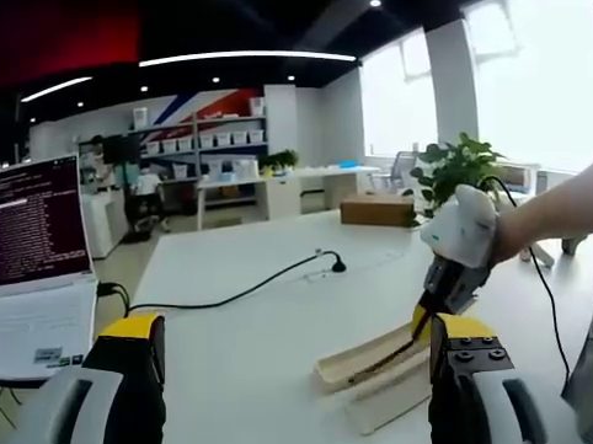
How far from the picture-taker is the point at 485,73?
194.8 cm

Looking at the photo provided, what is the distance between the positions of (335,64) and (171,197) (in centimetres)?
446.9

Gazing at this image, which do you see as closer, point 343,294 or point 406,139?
point 343,294

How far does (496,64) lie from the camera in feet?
5.81

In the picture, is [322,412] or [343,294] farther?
[343,294]

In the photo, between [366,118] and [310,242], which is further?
[366,118]

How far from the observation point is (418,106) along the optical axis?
3146 mm

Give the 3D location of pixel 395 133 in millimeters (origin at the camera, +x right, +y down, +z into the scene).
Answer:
(1562, -1387, 3744)

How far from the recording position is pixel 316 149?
6.01m

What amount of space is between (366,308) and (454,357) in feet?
1.43

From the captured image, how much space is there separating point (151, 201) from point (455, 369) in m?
5.13

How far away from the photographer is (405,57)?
123.19 inches

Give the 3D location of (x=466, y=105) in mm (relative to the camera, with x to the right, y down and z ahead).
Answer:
(1940, -1305, 2288)

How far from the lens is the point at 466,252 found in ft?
0.71

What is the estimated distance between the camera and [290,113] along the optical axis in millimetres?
5574

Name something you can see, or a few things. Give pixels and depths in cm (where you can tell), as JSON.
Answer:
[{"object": "case", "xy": [370, 358], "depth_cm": 34.4}, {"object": "laptop", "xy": [26, 269]}]

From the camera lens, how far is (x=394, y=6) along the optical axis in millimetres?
2352

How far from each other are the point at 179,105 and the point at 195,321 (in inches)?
221.48
